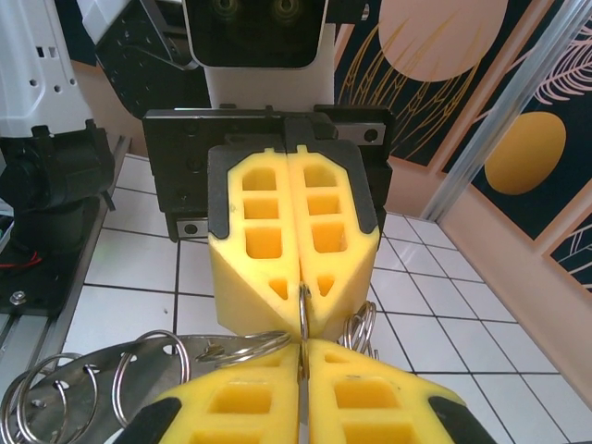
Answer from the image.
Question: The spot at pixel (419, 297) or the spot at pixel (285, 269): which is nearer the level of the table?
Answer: The spot at pixel (419, 297)

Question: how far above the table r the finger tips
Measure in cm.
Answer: 26 cm

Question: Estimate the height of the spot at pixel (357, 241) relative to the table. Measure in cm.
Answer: 28 cm

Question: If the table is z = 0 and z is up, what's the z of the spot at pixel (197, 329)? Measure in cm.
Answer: 0 cm

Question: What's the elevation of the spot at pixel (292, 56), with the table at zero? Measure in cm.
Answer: 31 cm

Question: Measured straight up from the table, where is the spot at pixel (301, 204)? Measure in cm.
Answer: 28 cm

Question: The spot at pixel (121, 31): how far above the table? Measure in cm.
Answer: 28 cm

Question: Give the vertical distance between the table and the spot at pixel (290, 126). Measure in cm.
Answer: 29 cm

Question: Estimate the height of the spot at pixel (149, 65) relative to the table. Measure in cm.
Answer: 27 cm

